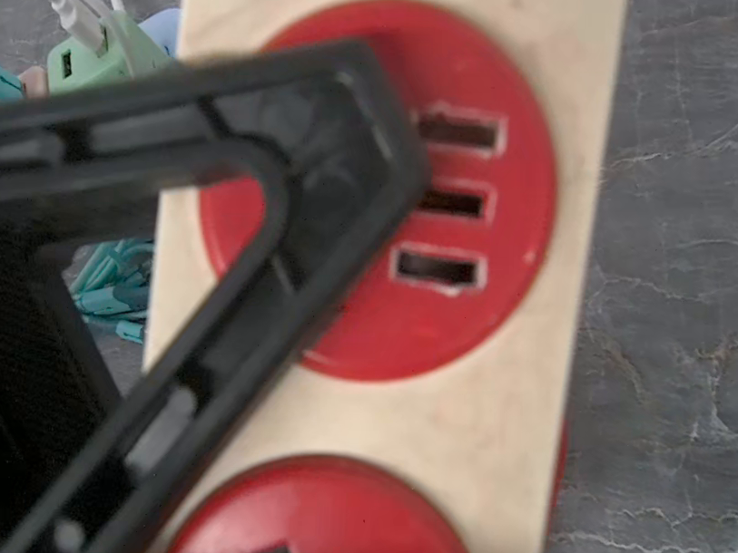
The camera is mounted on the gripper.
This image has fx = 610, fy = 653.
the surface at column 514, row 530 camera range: 2.5 in.
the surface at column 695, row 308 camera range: 8.3 in.
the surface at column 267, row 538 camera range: 2.3 in.
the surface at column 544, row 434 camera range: 2.4 in.
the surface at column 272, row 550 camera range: 2.4 in.
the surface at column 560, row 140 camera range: 2.5 in.
